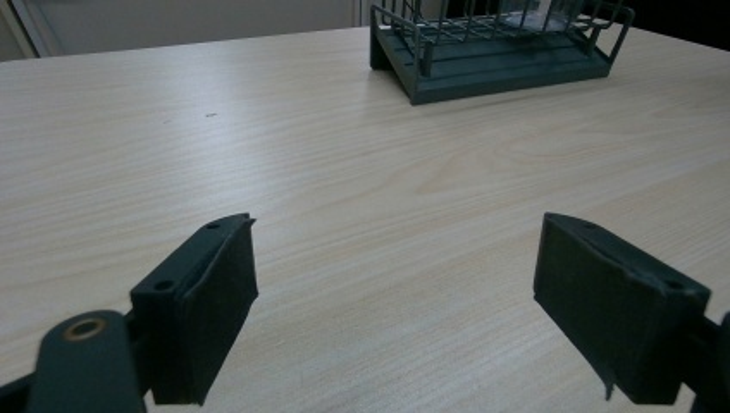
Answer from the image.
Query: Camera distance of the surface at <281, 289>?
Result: 17.1 cm
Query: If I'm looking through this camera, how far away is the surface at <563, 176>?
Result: 25.7 cm
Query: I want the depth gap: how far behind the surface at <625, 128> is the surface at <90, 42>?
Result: 101.9 cm
